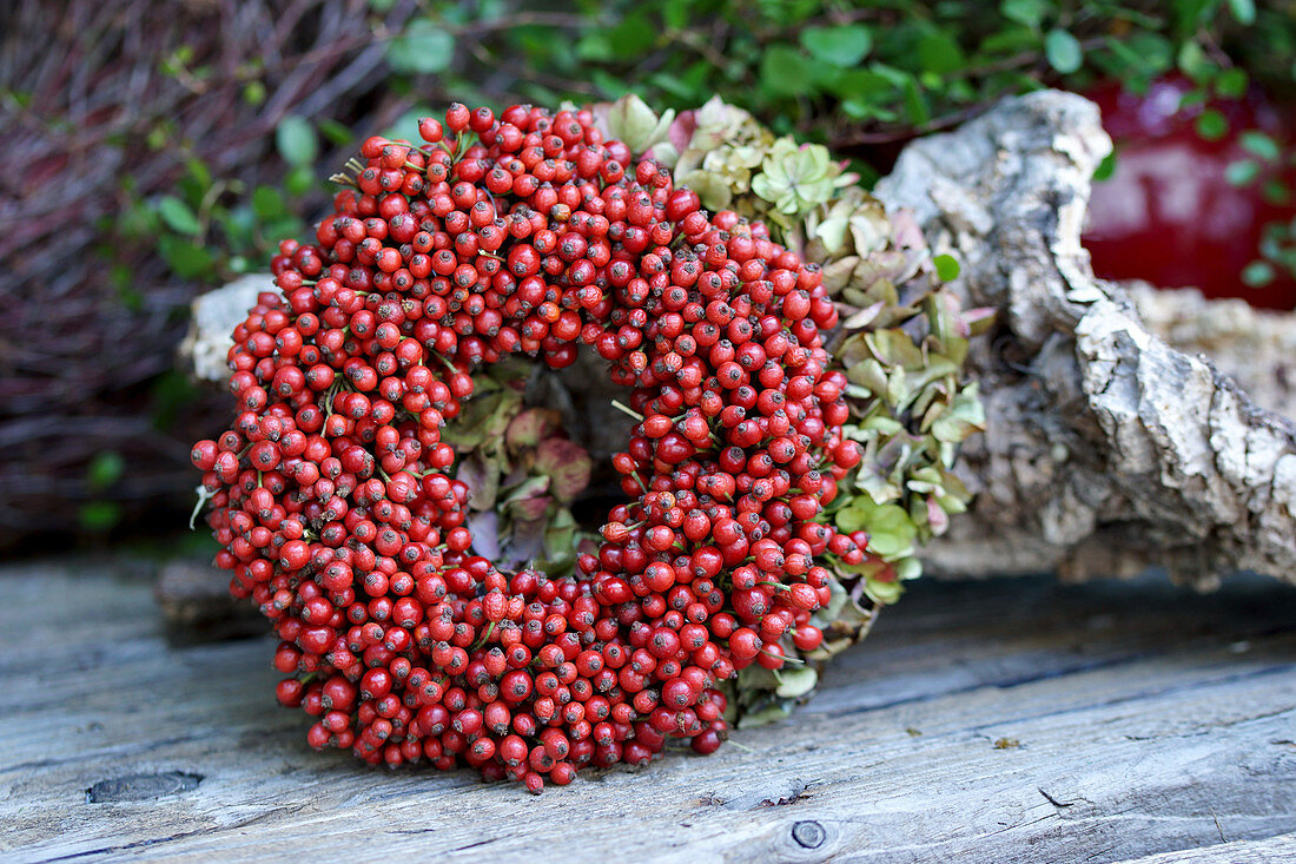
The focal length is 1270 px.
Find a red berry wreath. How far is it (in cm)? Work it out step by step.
Position in the image: (401, 508)
Opposite edges: (489, 773), (567, 114)
Size in the image = √((567 - 489)² + (773 - 114)²) = 664 px
True size ≈ 17.8 cm
Depth = focal length · true size / size in the image = 1270 · 17.8 / 664 = 34.0 cm
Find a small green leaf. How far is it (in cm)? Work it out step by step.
Position in the image: (838, 43)
Opposite edges: (801, 41), (872, 46)
Size in the image = √((872 - 801)² + (46 - 41)²) = 71 px
True size ≈ 2.5 cm
Depth = focal length · true size / size in the image = 1270 · 2.5 / 71 = 44.7 cm
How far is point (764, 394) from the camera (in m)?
0.336
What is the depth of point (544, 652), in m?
0.330
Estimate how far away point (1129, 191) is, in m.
0.494
